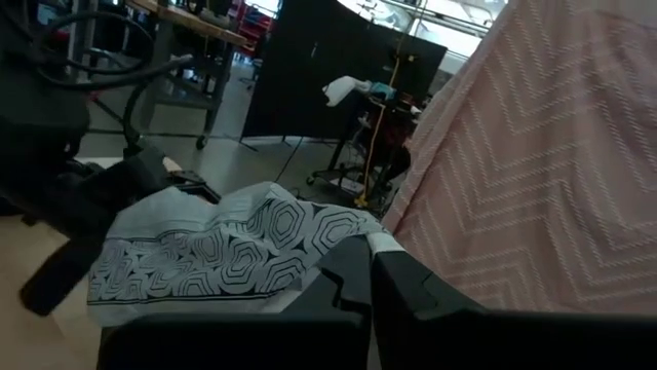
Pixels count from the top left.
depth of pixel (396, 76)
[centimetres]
Estimated at 254.3 centimetres.
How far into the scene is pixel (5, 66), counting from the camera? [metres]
About 0.235 metres.
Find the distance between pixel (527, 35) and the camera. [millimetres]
926 millimetres or so.
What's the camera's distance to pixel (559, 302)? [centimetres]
I'd estimate 93.8 centimetres.
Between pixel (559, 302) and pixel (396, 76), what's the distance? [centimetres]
199.2 centimetres
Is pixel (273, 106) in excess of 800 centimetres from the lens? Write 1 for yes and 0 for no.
0
